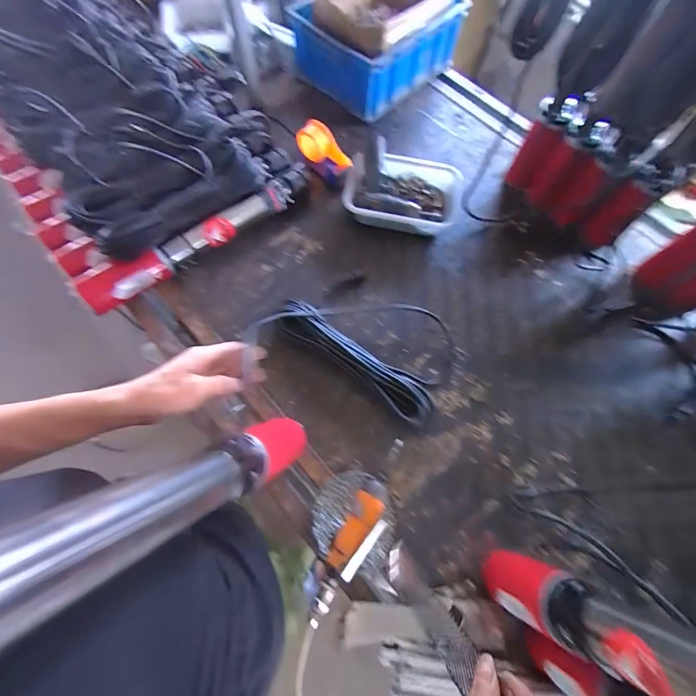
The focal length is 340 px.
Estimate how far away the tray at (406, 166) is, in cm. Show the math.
Opposite edges: (344, 184), (459, 206)
True span ≈ 27.1 cm
Span in the image = sqrt((459 - 344)^2 + (206 - 184)^2) = 117 px
Distance from the camera = focal length * true span / span in the image = 340 * 27.1 / 117 = 78.8 cm
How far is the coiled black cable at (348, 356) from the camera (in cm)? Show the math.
Opposite edges: (250, 323), (432, 413)
True span ≈ 39.2 cm
Span in the image = sqrt((432 - 250)^2 + (413 - 323)^2) = 203 px
Distance from the camera = focal length * true span / span in the image = 340 * 39.2 / 203 = 65.7 cm
